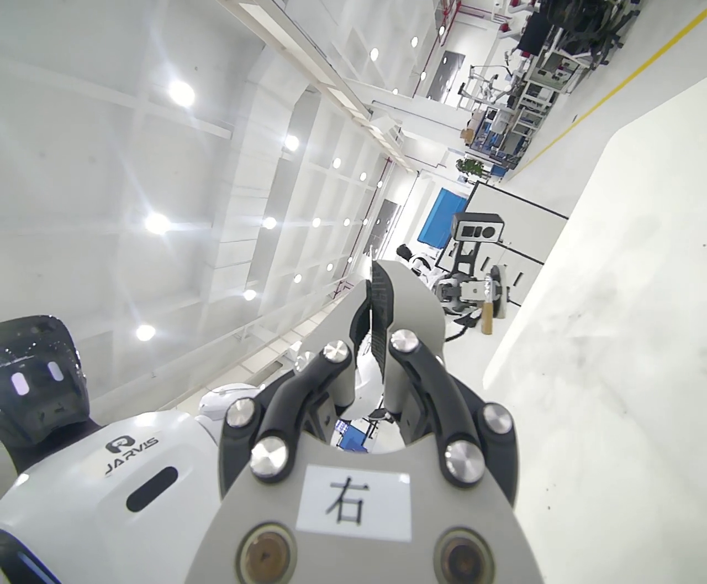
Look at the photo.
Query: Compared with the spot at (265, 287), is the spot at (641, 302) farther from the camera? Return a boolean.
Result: False
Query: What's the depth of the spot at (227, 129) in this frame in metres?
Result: 3.04 metres.
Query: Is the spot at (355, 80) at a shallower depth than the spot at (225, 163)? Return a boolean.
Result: False
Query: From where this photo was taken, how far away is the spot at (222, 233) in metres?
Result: 3.43 metres.
